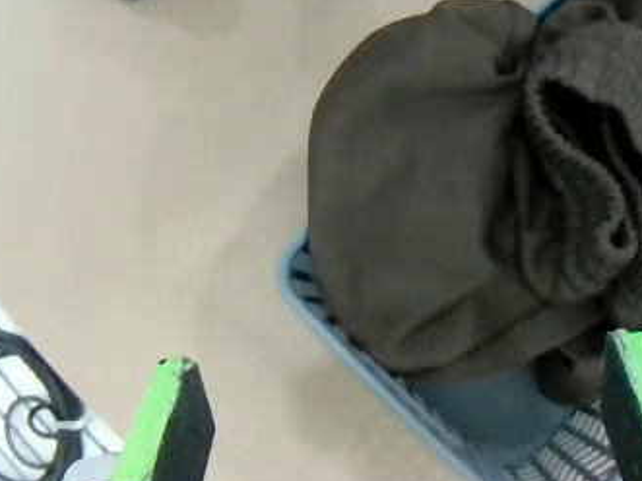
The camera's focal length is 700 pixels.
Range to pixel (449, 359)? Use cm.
It's about 41.0 centimeters away.
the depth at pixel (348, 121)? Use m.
Depth: 0.349 meters.
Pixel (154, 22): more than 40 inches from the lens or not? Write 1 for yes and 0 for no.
0
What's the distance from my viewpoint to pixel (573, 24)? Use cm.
Depth: 36.5 centimeters.
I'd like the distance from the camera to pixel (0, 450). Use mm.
Close to 632 millimeters.
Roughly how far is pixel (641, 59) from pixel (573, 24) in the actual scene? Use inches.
1.9 inches
